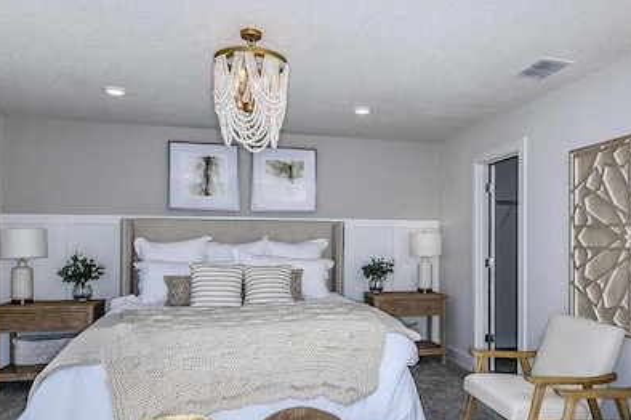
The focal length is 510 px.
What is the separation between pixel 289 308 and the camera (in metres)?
3.65

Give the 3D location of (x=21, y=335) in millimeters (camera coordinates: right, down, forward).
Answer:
(-2595, 1135, 4799)

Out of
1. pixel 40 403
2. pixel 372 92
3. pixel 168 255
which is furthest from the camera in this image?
pixel 168 255

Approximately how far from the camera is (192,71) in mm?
3606

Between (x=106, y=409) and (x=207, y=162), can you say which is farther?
(x=207, y=162)

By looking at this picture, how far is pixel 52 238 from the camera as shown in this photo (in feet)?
17.0

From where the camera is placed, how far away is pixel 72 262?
16.4 feet

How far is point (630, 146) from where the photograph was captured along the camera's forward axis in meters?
2.90

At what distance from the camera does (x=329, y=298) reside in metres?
4.56

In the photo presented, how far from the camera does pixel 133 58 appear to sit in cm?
338

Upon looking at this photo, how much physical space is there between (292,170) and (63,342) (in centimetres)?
267

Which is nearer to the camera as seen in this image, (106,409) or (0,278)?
(106,409)

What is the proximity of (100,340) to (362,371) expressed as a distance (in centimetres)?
148

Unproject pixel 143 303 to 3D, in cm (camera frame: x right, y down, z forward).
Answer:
(-141, 79, 438)

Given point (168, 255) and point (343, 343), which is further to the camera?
point (168, 255)

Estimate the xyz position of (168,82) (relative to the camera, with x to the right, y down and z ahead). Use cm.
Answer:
(-104, -91, 388)

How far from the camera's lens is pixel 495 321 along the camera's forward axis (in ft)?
17.3

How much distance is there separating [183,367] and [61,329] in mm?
2233

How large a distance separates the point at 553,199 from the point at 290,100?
86.5 inches

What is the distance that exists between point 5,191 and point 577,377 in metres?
5.15

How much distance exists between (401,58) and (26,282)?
375 centimetres

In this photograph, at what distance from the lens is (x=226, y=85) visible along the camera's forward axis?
272 cm

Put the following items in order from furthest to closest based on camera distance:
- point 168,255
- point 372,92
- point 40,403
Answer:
point 168,255 → point 372,92 → point 40,403
